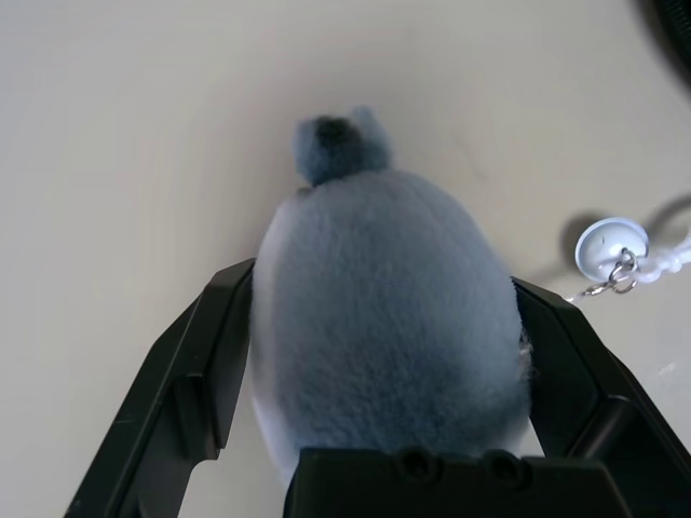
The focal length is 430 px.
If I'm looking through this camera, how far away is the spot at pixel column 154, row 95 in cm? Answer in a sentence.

The distance from the camera to the spot at pixel column 154, row 95 is 17.7 cm.

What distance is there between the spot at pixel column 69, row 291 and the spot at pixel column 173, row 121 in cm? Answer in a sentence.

Measured in 3D, the distance from the spot at pixel column 69, row 291 to the spot at pixel column 173, row 121 is 8.9 cm.

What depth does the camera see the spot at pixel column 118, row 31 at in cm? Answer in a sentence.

The spot at pixel column 118, row 31 sits 17.8 cm from the camera.

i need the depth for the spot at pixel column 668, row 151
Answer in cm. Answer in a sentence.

The camera sees the spot at pixel column 668, row 151 at a depth of 14.3 cm.

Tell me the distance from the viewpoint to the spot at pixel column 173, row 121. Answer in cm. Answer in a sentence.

The spot at pixel column 173, row 121 sits 17.6 cm from the camera.

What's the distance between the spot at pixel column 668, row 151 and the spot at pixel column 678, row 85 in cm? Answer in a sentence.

The vector from the spot at pixel column 668, row 151 to the spot at pixel column 678, row 85 has a length of 2.2 cm.

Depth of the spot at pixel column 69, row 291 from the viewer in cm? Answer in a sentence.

The estimated depth of the spot at pixel column 69, row 291 from the camera is 18.9 cm.

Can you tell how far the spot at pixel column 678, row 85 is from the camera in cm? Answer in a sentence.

The spot at pixel column 678, row 85 lies at roughly 14.3 cm from the camera.

